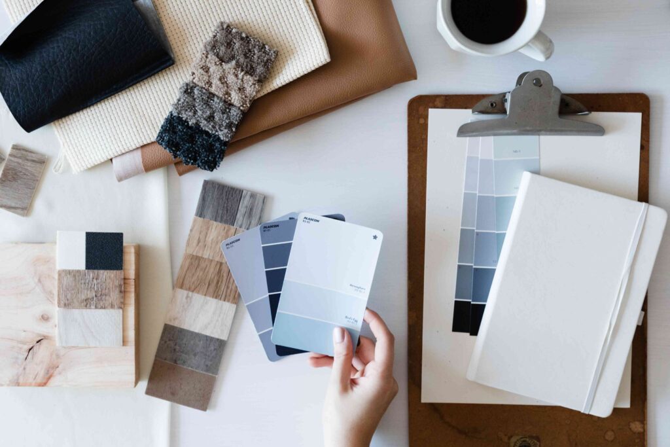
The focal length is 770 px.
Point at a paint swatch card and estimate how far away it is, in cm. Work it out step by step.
Pixel: (487, 217)
Endpoints: (461, 331), (506, 137)
Size in the image = √((506 - 461)² + (331 - 137)²) = 199 px
True size ≈ 19.9 cm
Distance = focal length · true size / size in the image = 770 · 19.9 / 199 = 77.0 cm
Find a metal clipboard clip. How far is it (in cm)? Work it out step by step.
Pixel: (530, 111)
Endpoints: (472, 112), (587, 110)
Size in the image = √((587 - 472)² + (112 - 110)²) = 115 px
True size ≈ 11.2 cm
Distance = focal length · true size / size in the image = 770 · 11.2 / 115 = 75.0 cm
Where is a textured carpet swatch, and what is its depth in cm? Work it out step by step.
Pixel: (216, 108)
Endpoints: (182, 160), (250, 35)
Size in the image = √((250 - 182)² + (160 - 35)²) = 142 px
True size ≈ 13.4 cm
Distance = focal length · true size / size in the image = 770 · 13.4 / 142 = 72.7 cm
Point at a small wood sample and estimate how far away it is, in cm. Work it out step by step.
Pixel: (202, 299)
Endpoints: (176, 401), (228, 186)
Size in the image = √((228 - 176)² + (401 - 186)²) = 221 px
True size ≈ 22.3 cm
Distance = focal length · true size / size in the image = 770 · 22.3 / 221 = 77.7 cm
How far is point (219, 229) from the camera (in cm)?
77.9
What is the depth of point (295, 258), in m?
0.75
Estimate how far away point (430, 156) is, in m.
0.77
